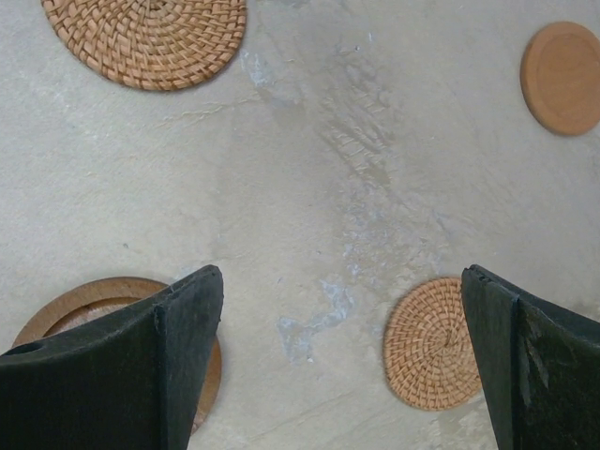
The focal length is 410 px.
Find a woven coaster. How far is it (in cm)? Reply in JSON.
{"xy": [427, 352], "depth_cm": 29.3}
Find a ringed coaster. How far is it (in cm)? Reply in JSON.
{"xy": [99, 297], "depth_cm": 22.3}
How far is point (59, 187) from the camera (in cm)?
22.4
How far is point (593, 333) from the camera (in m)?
0.083
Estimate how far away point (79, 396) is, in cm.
6.9
